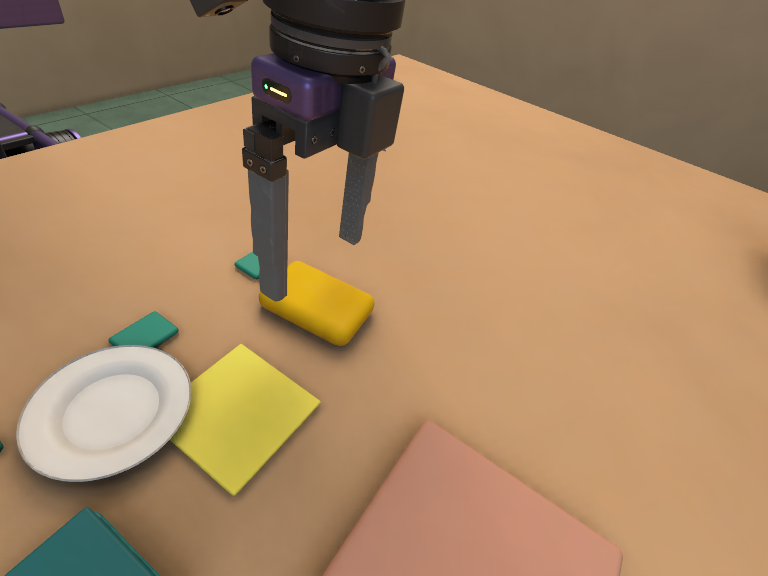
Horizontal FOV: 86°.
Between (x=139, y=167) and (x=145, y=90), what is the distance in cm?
231.7

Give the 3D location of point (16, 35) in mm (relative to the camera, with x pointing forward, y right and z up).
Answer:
(1751, -1554, 1068)

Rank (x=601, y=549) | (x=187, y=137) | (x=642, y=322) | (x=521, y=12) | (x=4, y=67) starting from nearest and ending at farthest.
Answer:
(x=601, y=549) → (x=642, y=322) → (x=187, y=137) → (x=4, y=67) → (x=521, y=12)

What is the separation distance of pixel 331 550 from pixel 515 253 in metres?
0.36

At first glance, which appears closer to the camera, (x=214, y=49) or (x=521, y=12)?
(x=521, y=12)

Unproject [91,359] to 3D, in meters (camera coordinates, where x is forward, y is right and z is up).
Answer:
(0.288, -0.203, -0.050)

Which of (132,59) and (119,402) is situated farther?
(132,59)

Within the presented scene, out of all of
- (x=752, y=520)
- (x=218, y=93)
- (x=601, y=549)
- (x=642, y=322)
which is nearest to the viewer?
(x=601, y=549)

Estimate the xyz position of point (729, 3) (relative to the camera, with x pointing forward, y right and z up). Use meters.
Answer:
(1.729, 1.443, 1.189)

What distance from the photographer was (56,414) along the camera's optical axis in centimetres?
26.0

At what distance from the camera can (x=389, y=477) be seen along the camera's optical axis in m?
0.26

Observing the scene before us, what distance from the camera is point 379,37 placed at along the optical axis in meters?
0.20

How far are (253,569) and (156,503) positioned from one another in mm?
69

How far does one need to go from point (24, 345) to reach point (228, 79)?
110.57 inches

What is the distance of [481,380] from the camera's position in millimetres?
345

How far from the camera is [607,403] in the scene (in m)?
0.35

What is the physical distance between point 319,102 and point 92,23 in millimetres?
2490

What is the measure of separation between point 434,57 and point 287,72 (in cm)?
266.3

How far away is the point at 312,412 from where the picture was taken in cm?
29.9

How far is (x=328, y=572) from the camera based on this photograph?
0.21 metres

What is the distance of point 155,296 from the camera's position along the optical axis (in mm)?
350

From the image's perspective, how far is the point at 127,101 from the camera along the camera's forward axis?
219.4 centimetres

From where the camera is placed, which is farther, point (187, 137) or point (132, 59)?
point (132, 59)
